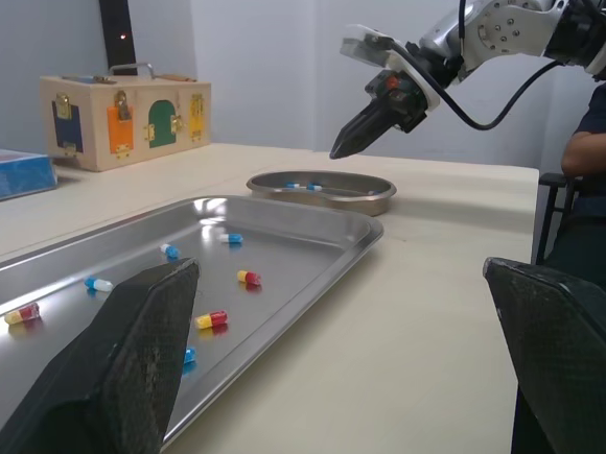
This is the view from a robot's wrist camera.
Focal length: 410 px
If I'm looking through this camera, how far away is point column 196, row 229?
about 407 mm
If I'm looking through this camera, how far away is point column 593, row 355?
about 64 mm
If I'm looking through this camera, how far away is point column 195, row 133?
about 834 mm
